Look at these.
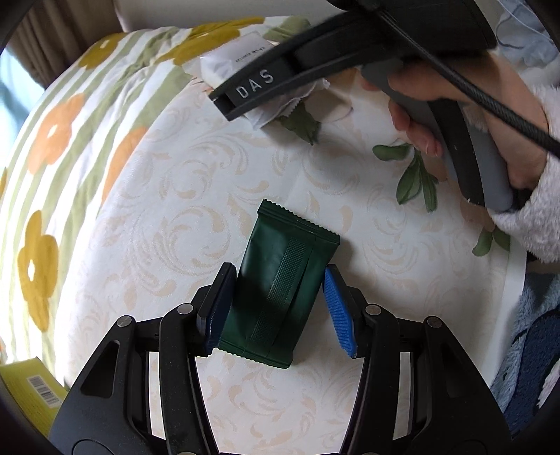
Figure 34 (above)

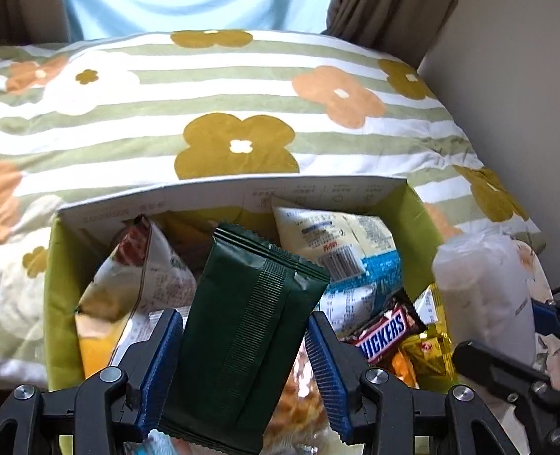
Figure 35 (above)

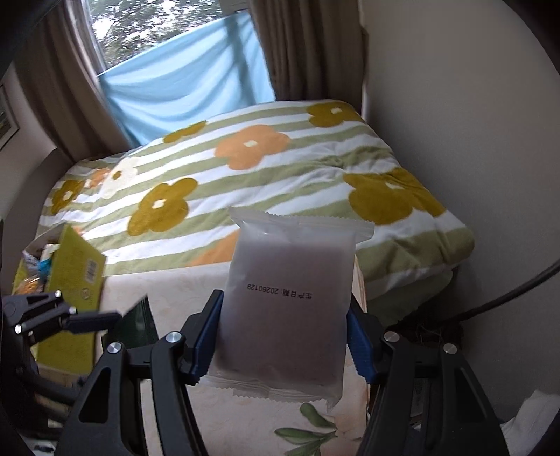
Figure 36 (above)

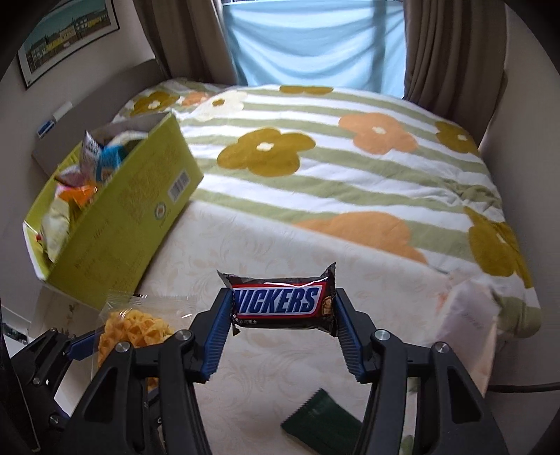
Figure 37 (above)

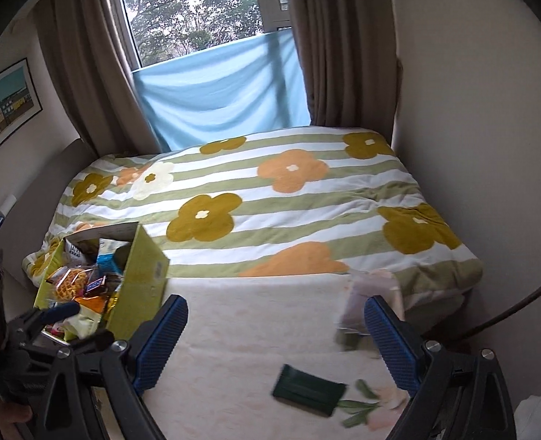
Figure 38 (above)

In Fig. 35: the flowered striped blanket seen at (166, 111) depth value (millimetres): 693
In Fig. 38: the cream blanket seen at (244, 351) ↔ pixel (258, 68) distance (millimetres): 1378
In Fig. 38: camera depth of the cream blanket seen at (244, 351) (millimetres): 296
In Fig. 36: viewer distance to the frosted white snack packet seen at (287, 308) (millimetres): 95
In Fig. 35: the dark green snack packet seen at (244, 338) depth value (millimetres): 109
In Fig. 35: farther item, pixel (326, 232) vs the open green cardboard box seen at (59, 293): pixel (326, 232)
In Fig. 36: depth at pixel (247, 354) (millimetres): 91
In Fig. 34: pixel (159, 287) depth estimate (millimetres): 123
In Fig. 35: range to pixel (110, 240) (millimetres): 230
